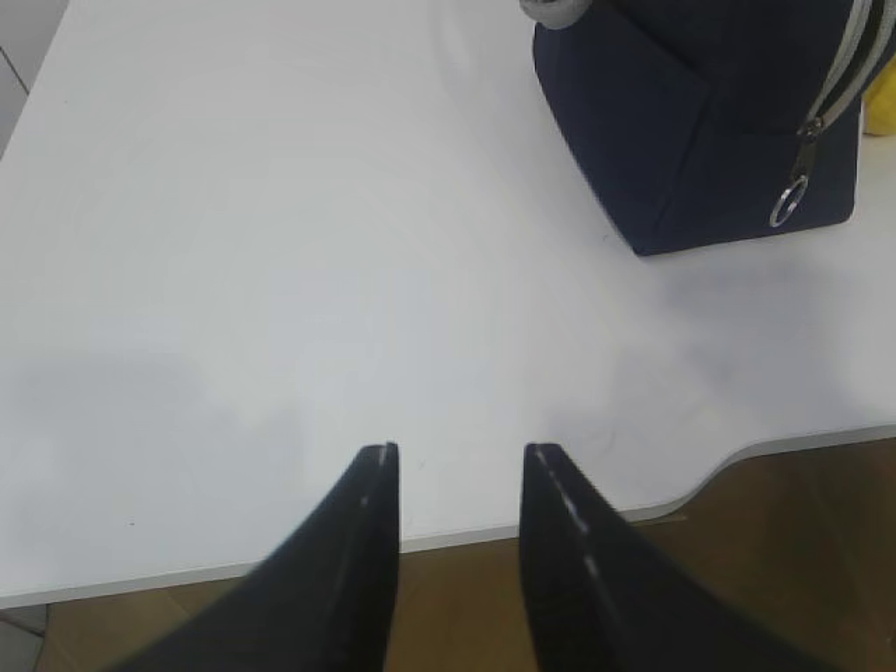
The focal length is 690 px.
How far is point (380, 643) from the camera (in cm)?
9.9
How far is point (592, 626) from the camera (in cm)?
7.1
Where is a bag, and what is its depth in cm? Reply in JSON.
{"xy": [700, 126], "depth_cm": 34.2}
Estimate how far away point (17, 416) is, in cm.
38.1
